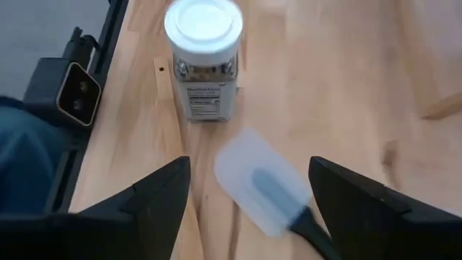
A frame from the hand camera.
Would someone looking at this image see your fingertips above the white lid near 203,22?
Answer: no
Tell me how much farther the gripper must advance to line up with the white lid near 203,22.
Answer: 4.5 cm
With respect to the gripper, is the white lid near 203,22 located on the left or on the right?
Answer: left
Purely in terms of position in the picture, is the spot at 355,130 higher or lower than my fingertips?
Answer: higher
